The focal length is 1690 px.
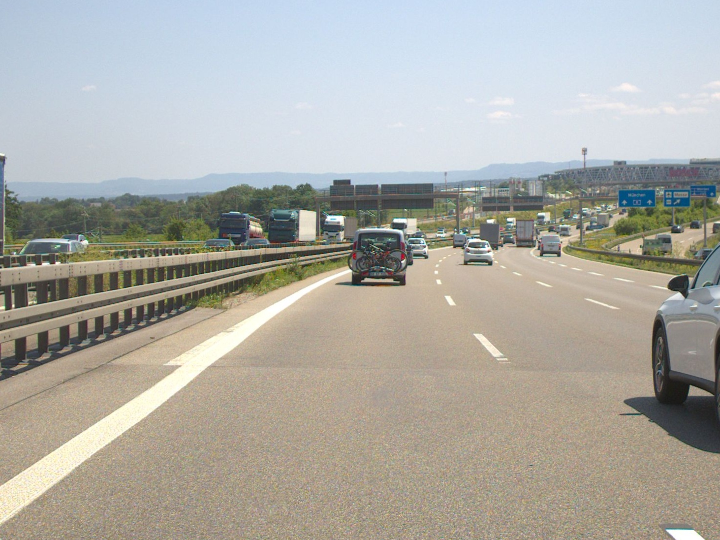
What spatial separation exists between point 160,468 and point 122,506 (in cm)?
163

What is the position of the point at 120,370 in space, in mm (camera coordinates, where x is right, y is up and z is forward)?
(-2621, -1098, 18502)

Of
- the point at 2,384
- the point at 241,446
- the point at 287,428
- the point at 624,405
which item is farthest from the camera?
the point at 2,384

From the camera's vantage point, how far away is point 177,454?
11881 millimetres

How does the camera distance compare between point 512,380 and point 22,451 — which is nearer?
point 22,451

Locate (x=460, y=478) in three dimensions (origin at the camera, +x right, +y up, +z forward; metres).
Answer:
(0.64, -1.30, 10.61)

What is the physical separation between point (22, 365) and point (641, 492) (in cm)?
1025

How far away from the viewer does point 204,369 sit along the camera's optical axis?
18.7 m

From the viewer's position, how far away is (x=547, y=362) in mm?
20832

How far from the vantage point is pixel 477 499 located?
32.0 ft

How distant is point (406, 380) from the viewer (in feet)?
58.1

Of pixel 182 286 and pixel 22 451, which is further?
pixel 182 286

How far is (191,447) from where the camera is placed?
12106 millimetres

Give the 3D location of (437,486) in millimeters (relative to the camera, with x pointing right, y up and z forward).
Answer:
(470, -1311, 10298)

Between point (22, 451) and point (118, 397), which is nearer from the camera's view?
point (22, 451)

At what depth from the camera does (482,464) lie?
37.0 ft

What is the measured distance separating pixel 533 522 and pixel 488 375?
375 inches

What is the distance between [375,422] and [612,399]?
3.18 m

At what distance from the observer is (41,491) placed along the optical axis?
10018 millimetres

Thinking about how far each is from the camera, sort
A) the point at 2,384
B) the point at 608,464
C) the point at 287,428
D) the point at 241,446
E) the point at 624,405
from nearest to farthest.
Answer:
the point at 608,464
the point at 241,446
the point at 287,428
the point at 624,405
the point at 2,384

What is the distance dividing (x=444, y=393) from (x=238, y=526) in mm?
7689

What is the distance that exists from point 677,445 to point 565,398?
11.5 ft

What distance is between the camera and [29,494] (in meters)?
9.87
